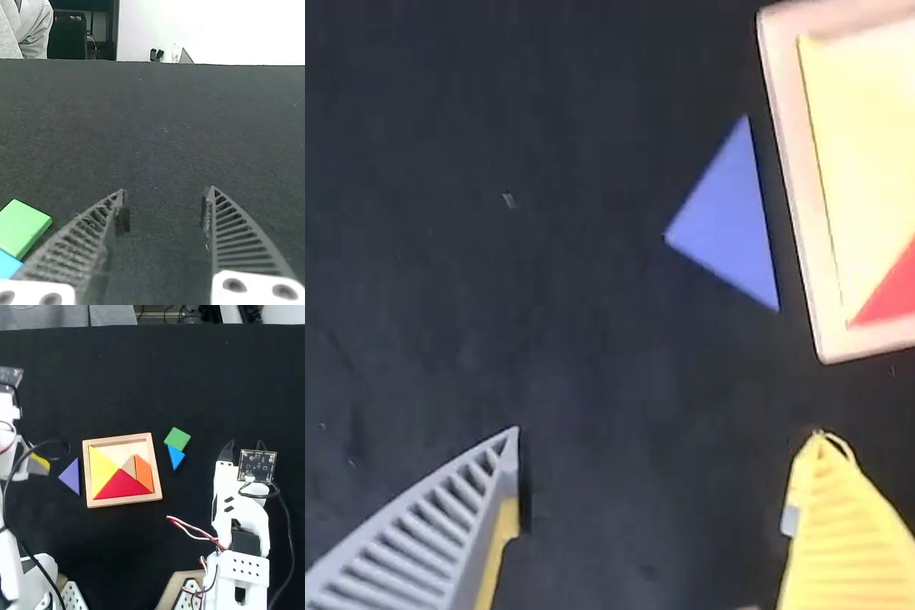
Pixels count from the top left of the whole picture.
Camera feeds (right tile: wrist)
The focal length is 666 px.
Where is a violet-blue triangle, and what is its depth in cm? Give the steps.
Location: (733, 222)
Opposite edges: (667, 228), (765, 213)
Span in pixels = √((765 − 667)² + (228 − 213)²) = 99 px
Physical span ≈ 3.3 cm
Distance from the camera = focal length × physical span / span in pixels = 666 × 3.3 / 99 = 22.2 cm
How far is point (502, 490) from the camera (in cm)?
11.3
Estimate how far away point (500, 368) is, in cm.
24.9
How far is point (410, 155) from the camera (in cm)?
23.4
